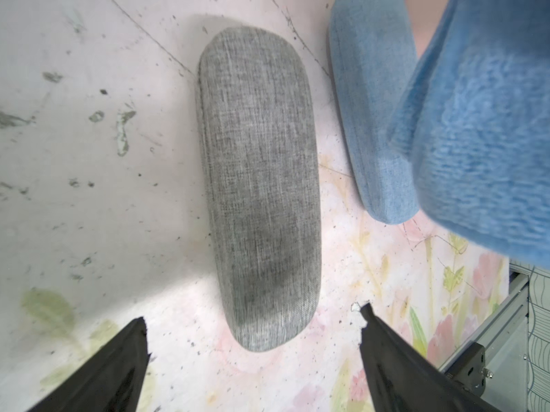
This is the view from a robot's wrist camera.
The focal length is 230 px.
The maximum extent of the grey fabric eyeglass case is roughly 0.15m.
The true width of the grey fabric eyeglass case is 0.06m.
Measured from the camera, the grey fabric eyeglass case is 0.11m away.
